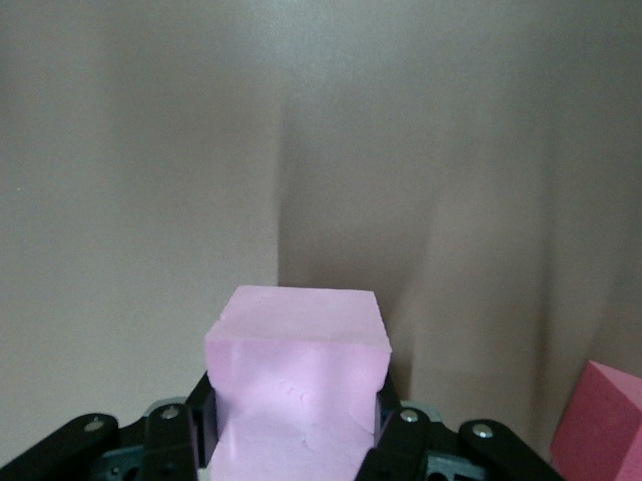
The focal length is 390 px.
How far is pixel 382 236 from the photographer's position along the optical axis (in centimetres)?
21.4

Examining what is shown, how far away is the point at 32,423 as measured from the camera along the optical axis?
0.804ft

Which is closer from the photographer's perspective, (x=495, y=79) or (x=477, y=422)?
(x=477, y=422)

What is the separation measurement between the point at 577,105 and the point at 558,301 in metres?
0.104

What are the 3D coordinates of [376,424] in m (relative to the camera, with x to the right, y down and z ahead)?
(0.017, 0.060, 0.129)

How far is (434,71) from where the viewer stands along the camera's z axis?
0.199 m

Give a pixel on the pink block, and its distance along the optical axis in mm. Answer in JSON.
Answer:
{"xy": [298, 376], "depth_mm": 128}

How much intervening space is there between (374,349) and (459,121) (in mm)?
135

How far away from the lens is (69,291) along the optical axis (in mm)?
231

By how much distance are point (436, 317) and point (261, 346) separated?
12.5cm

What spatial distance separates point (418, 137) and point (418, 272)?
0.072m

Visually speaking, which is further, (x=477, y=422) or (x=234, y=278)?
(x=234, y=278)

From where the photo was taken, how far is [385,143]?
20.6 centimetres

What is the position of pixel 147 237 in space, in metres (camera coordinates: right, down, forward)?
(-0.101, -0.004, 0.223)

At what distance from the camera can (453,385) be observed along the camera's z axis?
0.734ft

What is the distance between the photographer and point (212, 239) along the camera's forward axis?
0.220m

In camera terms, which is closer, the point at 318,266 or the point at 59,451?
the point at 59,451

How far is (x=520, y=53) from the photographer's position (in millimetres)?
195
